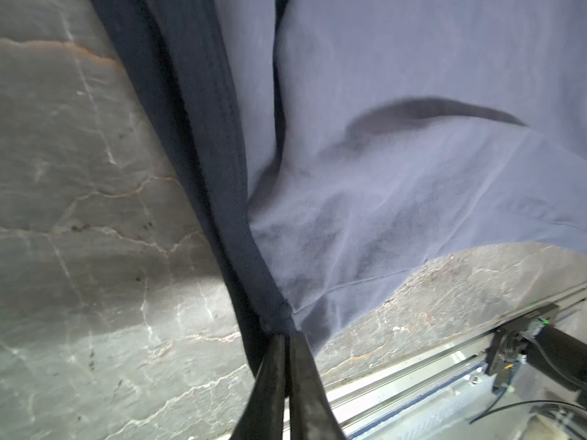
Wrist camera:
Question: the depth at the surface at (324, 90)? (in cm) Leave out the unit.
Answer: 9.8

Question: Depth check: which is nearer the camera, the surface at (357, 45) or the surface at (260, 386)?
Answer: surface at (260, 386)

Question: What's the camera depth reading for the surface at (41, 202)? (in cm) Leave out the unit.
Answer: 8.3

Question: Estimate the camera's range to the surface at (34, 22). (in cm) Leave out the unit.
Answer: 7.0

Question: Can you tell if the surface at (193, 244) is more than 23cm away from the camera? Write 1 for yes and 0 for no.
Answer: 0

